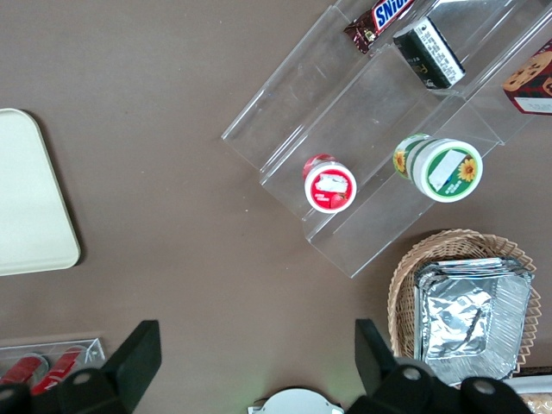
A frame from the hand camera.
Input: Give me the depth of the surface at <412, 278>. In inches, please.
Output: Looks like 20.6 in.
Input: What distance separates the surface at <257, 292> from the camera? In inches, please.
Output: Roughly 23.3 in.
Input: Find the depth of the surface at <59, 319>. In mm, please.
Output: Estimated at 610 mm.
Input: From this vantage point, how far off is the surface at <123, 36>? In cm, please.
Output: I'd say 46.5 cm.
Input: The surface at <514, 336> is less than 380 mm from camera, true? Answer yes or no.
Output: No.
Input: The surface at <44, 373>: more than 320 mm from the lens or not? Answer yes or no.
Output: Yes.
